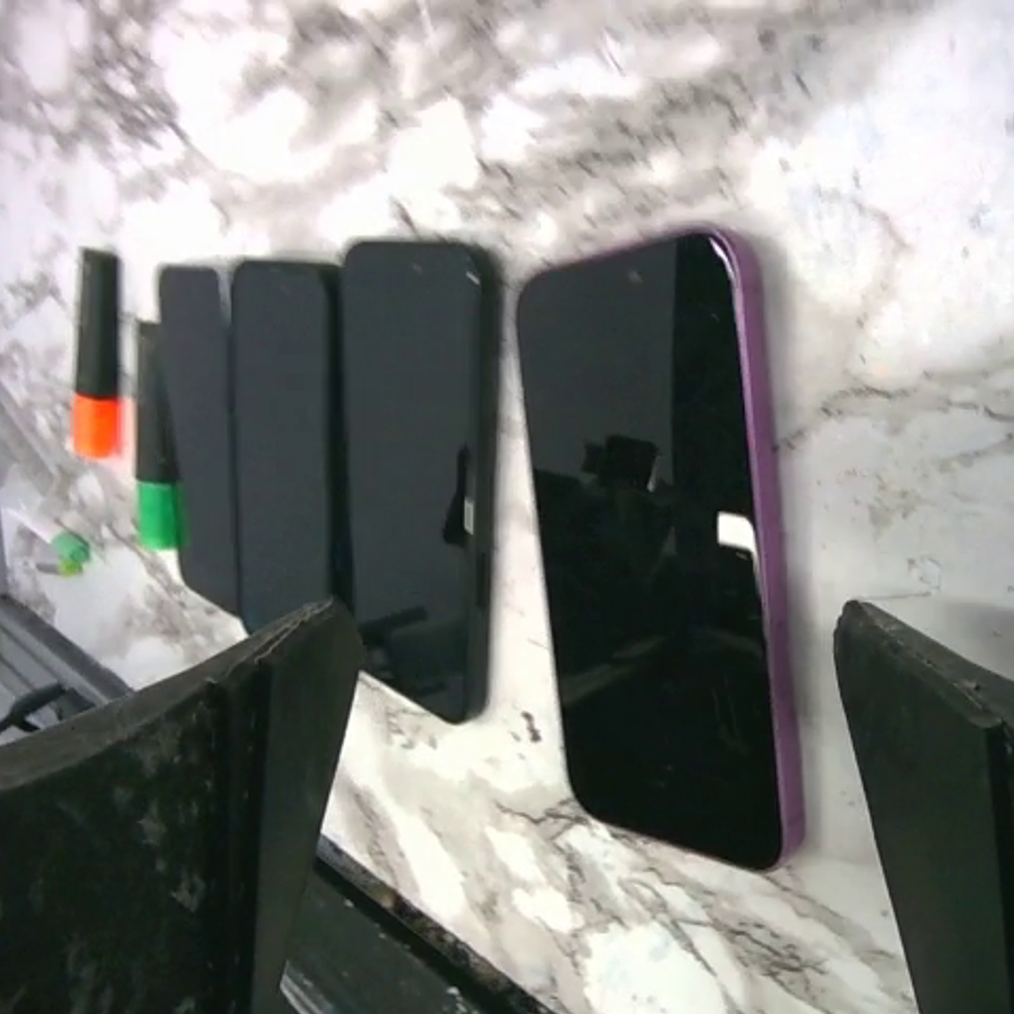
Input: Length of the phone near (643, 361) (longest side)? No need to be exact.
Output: 0.14 m
